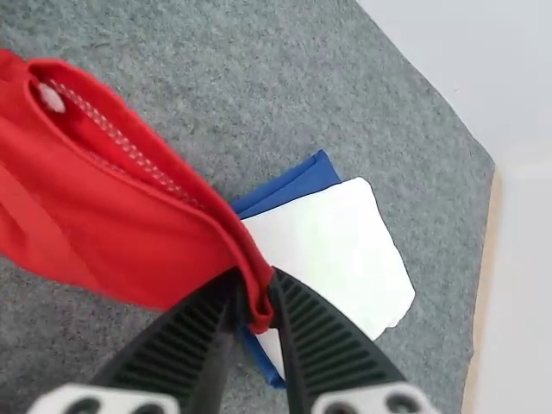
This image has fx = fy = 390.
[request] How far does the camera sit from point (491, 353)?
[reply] About 41 cm.
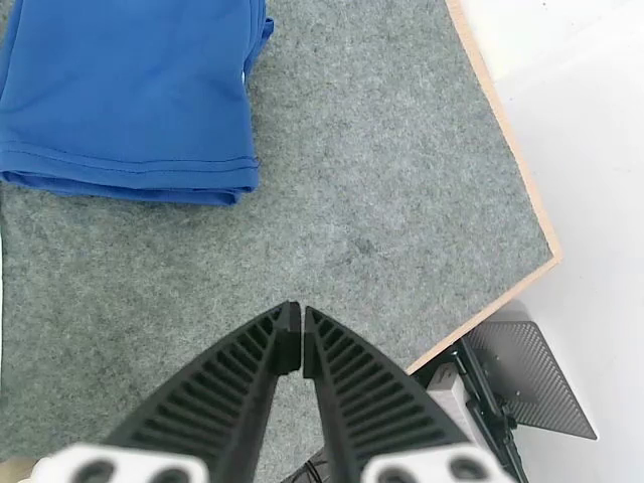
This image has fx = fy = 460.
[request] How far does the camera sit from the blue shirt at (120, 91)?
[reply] About 27 cm.
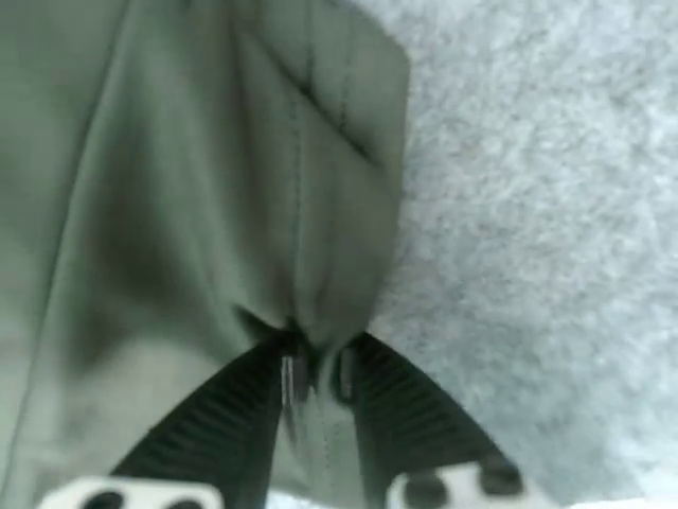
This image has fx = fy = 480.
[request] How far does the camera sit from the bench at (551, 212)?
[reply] About 11 cm.
